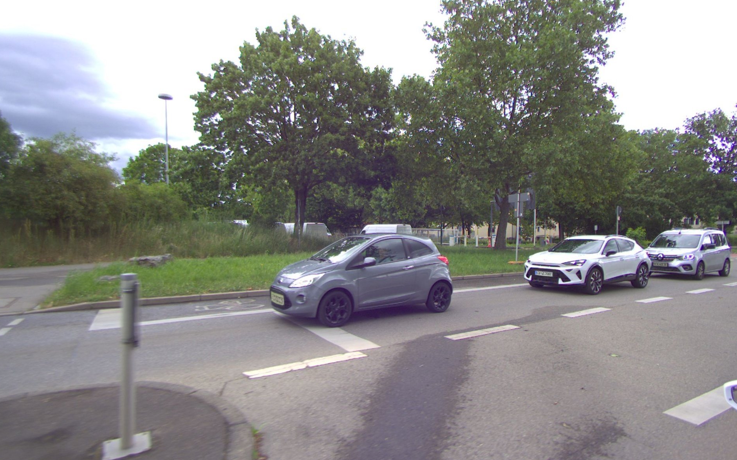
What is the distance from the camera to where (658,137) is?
169ft

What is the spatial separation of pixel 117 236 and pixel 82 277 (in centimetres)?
694

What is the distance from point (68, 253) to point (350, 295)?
12.0 meters

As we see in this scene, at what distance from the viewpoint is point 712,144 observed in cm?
4416

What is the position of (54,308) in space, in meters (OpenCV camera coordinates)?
(-5.73, 1.37, 7.04)

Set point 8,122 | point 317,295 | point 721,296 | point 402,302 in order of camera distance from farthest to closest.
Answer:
point 8,122 > point 721,296 > point 402,302 > point 317,295

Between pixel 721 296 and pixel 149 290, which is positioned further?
pixel 721 296

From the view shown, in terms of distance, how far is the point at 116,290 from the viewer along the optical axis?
7872 mm

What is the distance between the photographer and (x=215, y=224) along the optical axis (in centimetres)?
1899

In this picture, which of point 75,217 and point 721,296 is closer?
point 721,296

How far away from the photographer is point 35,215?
545 inches

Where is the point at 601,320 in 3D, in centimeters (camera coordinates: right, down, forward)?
(396, 147, 653)

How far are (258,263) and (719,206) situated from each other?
171ft

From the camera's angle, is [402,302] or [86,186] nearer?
[402,302]

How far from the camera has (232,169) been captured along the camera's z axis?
21.1 meters

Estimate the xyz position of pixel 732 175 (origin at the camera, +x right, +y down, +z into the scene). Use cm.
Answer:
(4273, -616, 4516)

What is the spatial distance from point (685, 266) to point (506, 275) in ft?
22.1

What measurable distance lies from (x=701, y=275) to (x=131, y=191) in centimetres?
2271

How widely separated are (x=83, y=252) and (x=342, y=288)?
11955mm

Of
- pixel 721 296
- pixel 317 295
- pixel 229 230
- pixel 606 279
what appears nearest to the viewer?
pixel 317 295

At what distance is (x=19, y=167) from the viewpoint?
45.1ft

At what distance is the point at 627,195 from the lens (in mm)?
42656

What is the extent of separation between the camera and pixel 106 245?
562 inches
